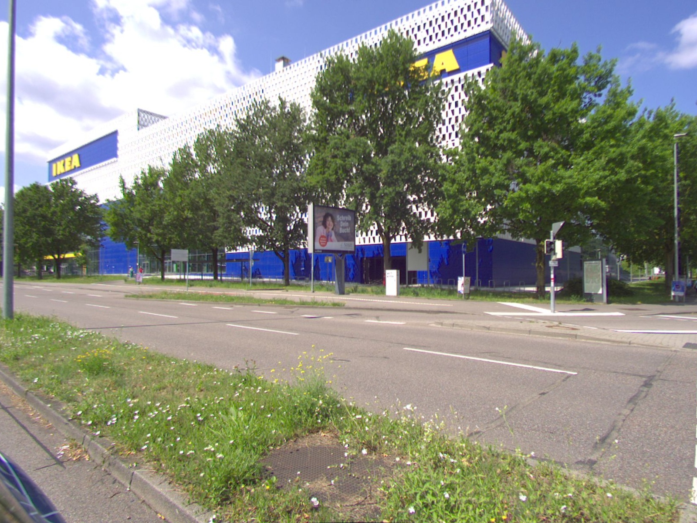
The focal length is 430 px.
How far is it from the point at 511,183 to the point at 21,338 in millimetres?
22418

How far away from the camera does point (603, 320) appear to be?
15.6 meters

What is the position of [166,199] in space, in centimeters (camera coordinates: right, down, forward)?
(-1853, -611, 4482)

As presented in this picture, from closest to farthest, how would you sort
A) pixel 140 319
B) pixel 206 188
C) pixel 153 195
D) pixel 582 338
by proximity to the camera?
pixel 582 338, pixel 140 319, pixel 206 188, pixel 153 195

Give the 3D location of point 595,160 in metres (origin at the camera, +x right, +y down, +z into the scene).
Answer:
(13.00, -5.17, 22.53)

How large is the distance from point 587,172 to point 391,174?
36.4 feet

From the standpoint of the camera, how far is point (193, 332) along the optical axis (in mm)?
11121

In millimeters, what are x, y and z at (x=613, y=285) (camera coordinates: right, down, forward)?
(18008, 1595, 29076)

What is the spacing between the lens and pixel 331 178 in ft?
105

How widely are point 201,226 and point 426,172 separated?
25946 millimetres

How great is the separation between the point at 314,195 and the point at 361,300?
44.7ft

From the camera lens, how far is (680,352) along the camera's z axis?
25.2 ft

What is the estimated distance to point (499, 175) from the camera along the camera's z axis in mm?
23761

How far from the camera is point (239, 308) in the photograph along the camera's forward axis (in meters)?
20.9

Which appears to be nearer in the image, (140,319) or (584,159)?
(140,319)

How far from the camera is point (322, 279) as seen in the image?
2164 inches

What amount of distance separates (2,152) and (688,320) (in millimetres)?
21675

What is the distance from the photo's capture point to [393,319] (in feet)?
49.5

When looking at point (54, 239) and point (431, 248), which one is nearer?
point (431, 248)

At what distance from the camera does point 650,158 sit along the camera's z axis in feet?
69.5

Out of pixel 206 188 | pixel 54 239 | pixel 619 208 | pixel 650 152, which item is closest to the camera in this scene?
pixel 650 152

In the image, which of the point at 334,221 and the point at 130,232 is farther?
the point at 130,232

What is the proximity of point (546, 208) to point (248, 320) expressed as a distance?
54.7 ft
